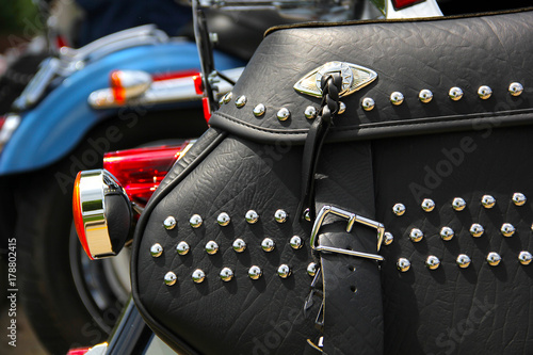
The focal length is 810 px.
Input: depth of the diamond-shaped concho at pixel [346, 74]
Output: 57.6 centimeters
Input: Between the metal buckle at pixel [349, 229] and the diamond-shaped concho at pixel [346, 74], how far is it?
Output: 11.1 centimeters
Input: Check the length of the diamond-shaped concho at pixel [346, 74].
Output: 5.9 centimeters
